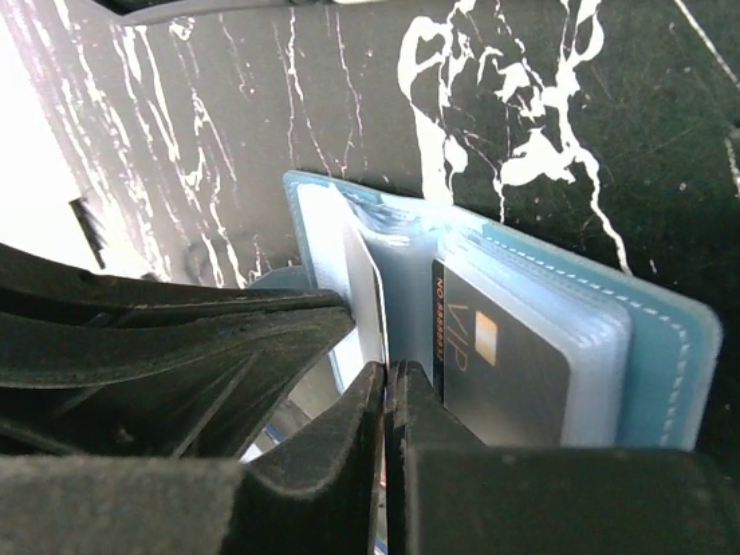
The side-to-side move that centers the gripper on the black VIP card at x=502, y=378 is 27 millimetres right.
